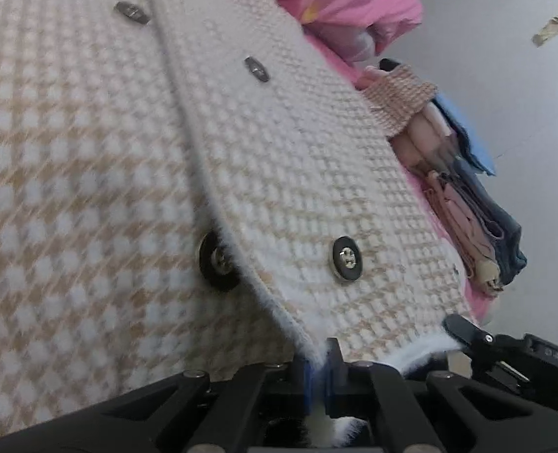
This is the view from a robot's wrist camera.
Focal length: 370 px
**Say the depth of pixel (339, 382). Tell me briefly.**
About 9.5 cm.

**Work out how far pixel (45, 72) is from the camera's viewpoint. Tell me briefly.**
It's 10.9 cm away.

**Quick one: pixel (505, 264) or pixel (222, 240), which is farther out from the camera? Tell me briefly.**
Pixel (505, 264) lies farther out.

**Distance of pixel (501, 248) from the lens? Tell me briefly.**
Somewhere near 54.8 cm.

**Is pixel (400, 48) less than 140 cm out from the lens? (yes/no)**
no

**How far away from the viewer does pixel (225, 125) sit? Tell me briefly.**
That's 18.3 cm.

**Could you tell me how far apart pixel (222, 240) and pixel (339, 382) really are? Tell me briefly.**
Roughly 7.5 cm.

